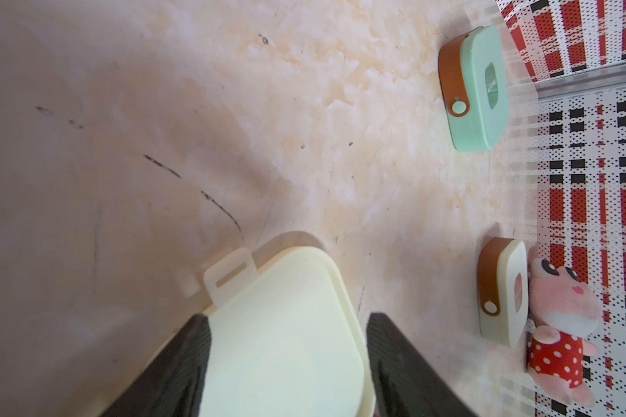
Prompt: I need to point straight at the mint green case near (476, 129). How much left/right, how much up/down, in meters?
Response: right: 0.177 / up: 0.013

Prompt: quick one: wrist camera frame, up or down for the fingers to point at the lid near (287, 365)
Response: down

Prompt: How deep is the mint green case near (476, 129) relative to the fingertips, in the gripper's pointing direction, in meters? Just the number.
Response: 0.179

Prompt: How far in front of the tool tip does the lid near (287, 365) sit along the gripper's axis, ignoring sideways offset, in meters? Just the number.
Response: 0.014

